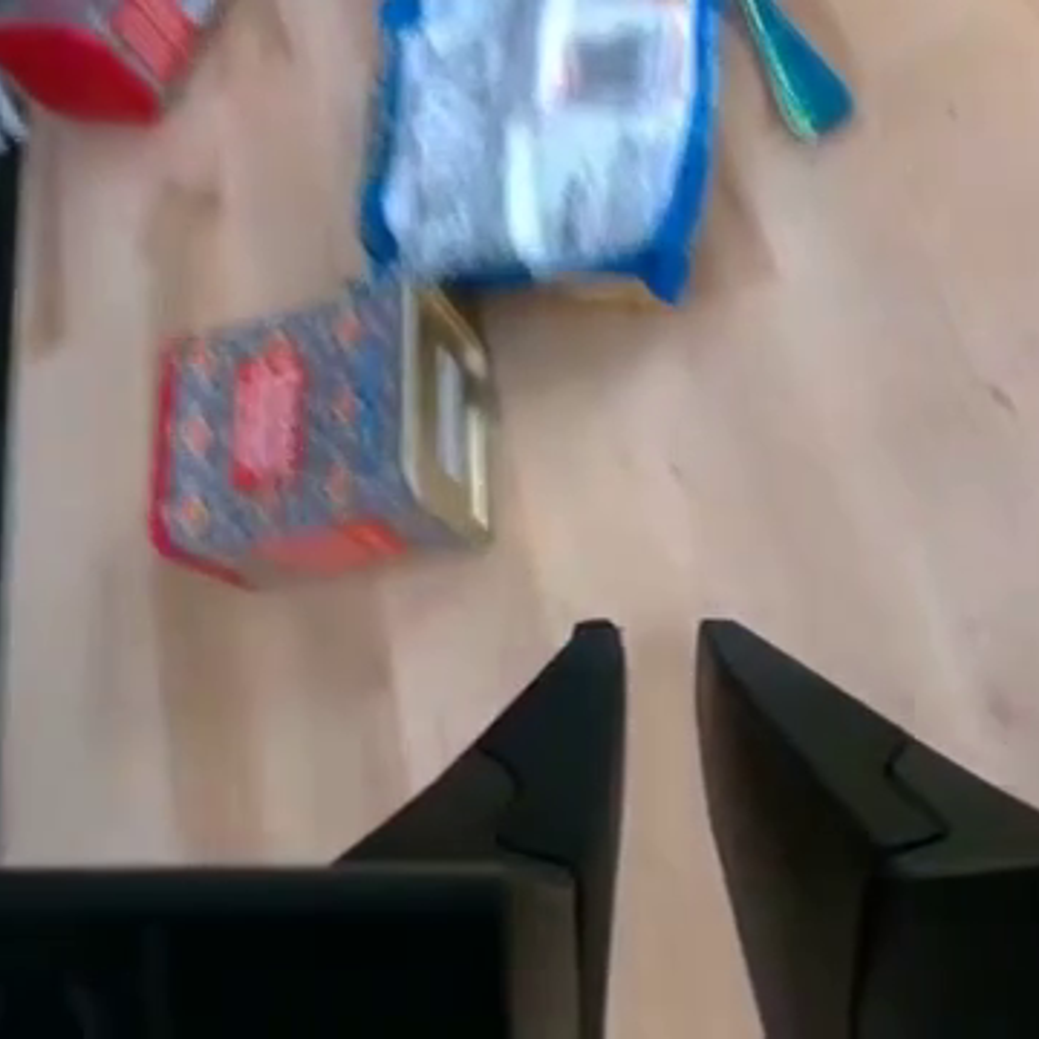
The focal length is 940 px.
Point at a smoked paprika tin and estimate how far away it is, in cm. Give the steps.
Pixel: (324, 399)
Edge pixels: (153, 467), (490, 400)
Span in the image = sqrt((490 - 153)^2 + (467 - 400)^2) = 344 px
True span: about 9.3 cm
Depth = focal length * true span / span in the image = 940 * 9.3 / 344 = 25.4 cm
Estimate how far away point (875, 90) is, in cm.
27.2
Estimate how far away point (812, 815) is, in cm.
7.5
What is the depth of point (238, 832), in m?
0.255
